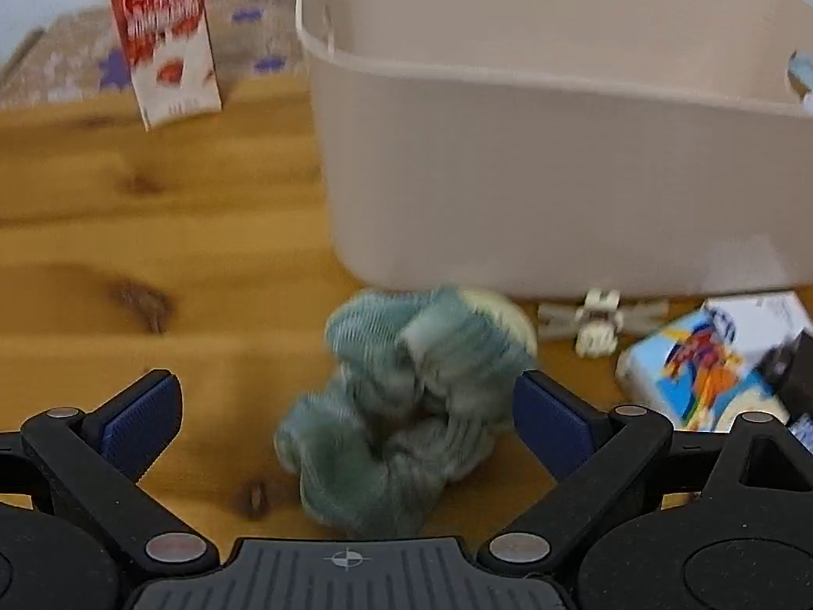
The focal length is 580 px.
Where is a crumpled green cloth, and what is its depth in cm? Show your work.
Pixel: (401, 415)
Endpoints: (333, 374), (493, 449)
Apparent size = √((493 − 333)² + (449 − 374)²) = 177 px
Real size ≈ 6.0 cm
Distance = focal length × real size / apparent size = 580 × 6.0 / 177 = 19.7 cm
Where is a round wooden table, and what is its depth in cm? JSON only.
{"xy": [54, 212], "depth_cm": 30.8}
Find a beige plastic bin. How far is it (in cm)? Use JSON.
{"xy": [585, 165], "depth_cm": 17.9}
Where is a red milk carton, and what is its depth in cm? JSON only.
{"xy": [161, 29], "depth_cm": 32.2}
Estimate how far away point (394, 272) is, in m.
0.235
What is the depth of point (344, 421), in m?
0.183
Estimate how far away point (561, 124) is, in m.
0.167
